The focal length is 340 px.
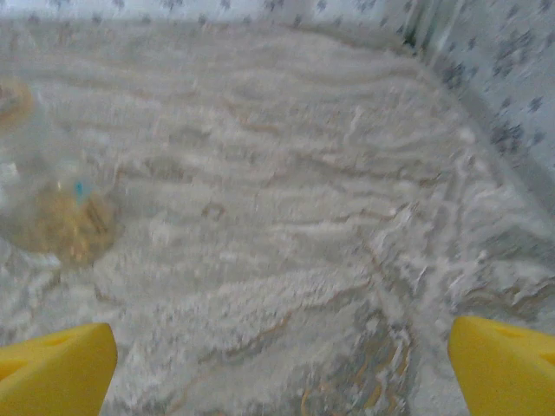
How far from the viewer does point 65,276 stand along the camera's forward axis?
0.189 m

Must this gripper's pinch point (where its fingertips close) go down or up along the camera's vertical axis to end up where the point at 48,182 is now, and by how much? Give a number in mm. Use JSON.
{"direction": "up", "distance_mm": 47}

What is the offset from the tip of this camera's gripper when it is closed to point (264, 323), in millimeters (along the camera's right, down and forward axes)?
(-9, 27, 90)

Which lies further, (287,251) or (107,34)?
(107,34)

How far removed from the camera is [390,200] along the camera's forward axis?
9.64 inches

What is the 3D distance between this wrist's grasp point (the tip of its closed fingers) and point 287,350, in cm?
9.1

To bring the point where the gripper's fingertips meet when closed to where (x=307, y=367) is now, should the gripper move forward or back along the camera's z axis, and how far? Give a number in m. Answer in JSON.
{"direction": "forward", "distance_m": 0.078}

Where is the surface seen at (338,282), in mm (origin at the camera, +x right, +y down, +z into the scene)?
(36, 44, 202)

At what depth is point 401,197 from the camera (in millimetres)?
248

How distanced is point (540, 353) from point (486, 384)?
1.6cm

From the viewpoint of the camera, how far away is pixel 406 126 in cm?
30.1

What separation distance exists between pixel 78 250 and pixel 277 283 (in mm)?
110

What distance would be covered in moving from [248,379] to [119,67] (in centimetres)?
29.7

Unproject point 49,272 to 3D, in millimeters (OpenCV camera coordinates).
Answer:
(-129, 36, 190)

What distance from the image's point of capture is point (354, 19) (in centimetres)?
42.7

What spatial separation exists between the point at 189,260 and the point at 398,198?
0.152m

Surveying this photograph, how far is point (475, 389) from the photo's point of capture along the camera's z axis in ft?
0.273

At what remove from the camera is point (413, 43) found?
442 millimetres

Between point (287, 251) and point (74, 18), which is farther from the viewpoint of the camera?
point (74, 18)

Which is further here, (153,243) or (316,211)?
(316,211)

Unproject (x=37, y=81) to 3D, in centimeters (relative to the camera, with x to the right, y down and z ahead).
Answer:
(-21.1, -11.2, 29.4)

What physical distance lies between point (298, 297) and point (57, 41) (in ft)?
1.145

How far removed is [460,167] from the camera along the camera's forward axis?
27.3 centimetres

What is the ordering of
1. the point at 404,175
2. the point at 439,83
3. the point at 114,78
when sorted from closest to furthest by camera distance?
the point at 404,175, the point at 114,78, the point at 439,83

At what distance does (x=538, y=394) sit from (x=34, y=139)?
17.6 centimetres

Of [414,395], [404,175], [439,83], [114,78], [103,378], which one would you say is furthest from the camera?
[439,83]

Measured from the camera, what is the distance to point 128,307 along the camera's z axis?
182 millimetres
